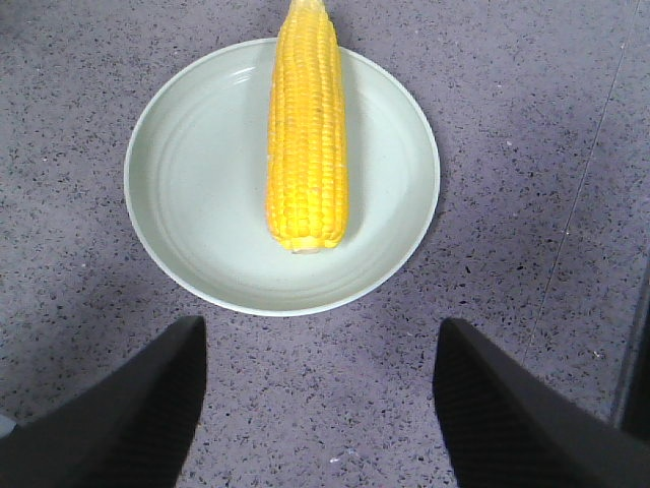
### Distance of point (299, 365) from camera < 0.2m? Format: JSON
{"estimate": false}

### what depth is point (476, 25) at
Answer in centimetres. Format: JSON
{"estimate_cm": 38.4}

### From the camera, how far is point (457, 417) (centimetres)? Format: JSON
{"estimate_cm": 10.5}

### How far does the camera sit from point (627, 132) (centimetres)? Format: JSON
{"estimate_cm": 34.9}

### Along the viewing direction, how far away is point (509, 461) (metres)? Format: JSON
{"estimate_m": 0.081}

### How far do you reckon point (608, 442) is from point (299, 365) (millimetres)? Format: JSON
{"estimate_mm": 226}

